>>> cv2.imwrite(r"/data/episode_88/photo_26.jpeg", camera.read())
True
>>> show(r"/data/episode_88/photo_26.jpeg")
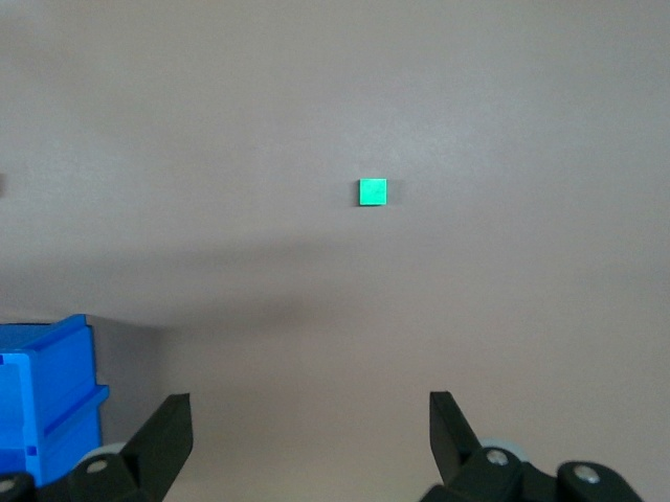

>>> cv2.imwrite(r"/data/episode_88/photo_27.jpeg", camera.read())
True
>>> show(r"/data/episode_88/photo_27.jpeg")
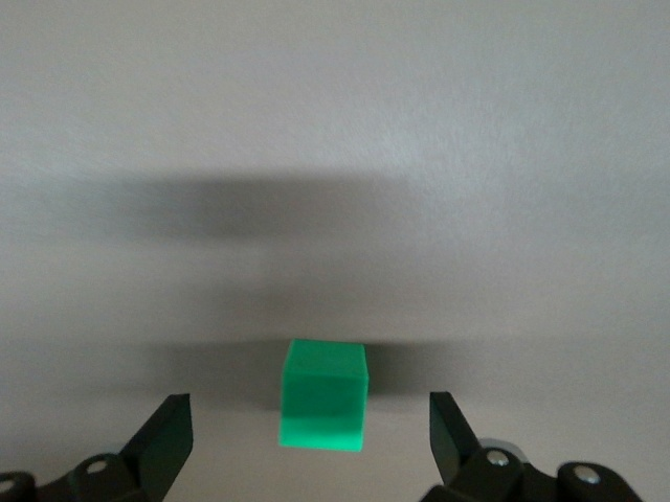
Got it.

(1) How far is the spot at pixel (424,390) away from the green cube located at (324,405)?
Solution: Around 0.058 m.
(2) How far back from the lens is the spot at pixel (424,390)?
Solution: Around 0.195 m.
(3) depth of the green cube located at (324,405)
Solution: Around 0.163 m.
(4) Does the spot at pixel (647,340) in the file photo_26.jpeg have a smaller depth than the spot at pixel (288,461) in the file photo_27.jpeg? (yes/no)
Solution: No.
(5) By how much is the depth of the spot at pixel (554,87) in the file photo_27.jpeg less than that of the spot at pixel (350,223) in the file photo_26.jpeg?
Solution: 0.414 m.
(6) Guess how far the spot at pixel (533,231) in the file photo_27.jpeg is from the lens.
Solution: Around 0.181 m.
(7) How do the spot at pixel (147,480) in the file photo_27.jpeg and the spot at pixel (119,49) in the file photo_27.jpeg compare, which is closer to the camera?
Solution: The spot at pixel (147,480) in the file photo_27.jpeg.
